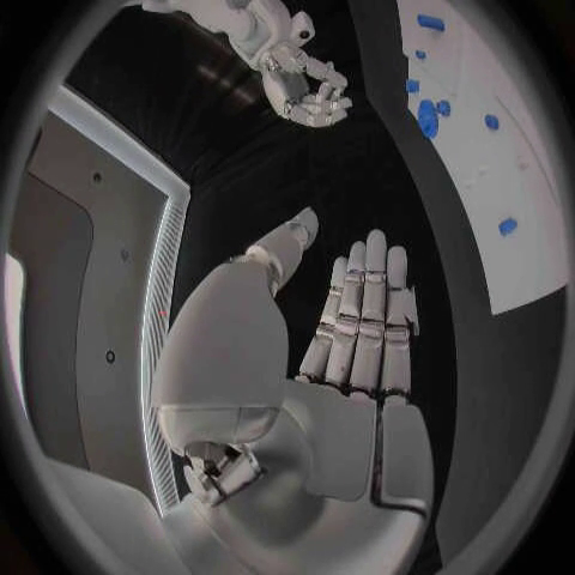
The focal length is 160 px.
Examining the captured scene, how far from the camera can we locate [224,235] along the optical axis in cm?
105.3

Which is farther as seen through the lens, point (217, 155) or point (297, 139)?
point (217, 155)

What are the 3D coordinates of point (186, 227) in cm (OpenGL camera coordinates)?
(-104.2, 48.9, -140.6)

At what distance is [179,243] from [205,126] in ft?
3.049

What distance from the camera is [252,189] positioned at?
103.8cm

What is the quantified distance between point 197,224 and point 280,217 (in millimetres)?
911

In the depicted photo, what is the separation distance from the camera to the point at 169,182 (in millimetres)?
1317

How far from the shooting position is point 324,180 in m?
0.790

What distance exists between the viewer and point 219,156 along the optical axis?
1.375 meters

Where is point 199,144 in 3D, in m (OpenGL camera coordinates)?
(-0.887, 1.121, -1.220)

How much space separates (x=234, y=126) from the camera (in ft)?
3.776

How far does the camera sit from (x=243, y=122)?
1.135m

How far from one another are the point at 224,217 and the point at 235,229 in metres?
0.190

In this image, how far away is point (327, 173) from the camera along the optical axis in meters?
0.790

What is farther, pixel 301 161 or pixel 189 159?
pixel 189 159

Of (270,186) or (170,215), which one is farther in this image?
(170,215)

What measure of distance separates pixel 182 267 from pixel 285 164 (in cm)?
107.1

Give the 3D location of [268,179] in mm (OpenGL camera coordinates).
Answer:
(-142, 574, -987)

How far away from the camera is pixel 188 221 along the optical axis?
4.635 feet

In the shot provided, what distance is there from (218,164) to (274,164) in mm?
832

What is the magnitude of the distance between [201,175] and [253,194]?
103.4 centimetres
